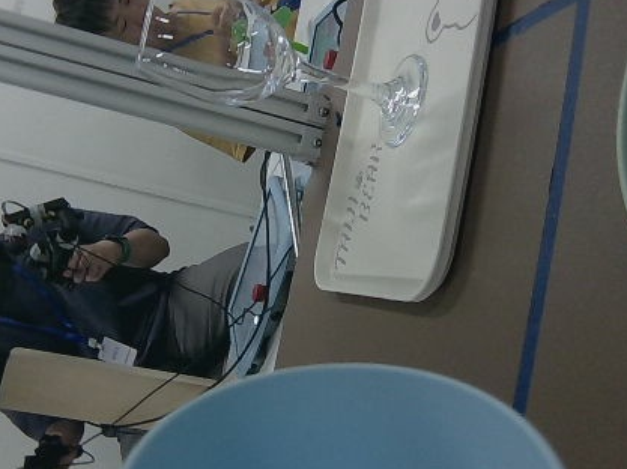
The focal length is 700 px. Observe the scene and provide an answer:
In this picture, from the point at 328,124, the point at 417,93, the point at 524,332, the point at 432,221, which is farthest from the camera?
the point at 328,124

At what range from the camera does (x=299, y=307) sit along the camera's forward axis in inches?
26.17

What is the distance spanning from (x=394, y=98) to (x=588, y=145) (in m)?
0.224

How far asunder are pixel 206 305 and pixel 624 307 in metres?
1.281

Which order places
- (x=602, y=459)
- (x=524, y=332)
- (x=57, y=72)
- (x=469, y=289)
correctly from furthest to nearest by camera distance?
(x=57, y=72) > (x=469, y=289) > (x=524, y=332) > (x=602, y=459)

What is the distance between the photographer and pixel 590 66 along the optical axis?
32.6cm

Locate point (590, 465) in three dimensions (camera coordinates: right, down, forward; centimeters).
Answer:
(10.6, 8.8, 27.3)

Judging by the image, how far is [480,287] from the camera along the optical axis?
373mm

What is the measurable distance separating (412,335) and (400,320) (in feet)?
0.072

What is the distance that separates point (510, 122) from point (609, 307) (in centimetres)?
13.5

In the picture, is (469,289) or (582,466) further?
(469,289)

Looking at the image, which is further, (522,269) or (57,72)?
(57,72)

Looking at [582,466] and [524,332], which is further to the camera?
[524,332]

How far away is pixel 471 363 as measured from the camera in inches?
14.39

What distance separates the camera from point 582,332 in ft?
0.962

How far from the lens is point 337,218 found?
0.604 m

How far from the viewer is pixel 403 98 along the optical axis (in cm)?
51.7

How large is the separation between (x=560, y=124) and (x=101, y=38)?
449 millimetres

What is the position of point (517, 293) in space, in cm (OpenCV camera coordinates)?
(9.8, 2.9, 34.1)

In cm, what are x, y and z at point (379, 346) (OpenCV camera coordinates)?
(4.5, 7.6, 47.6)

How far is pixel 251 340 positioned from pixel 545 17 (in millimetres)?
790

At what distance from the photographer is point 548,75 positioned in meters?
0.357

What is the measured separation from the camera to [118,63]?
2.093 feet
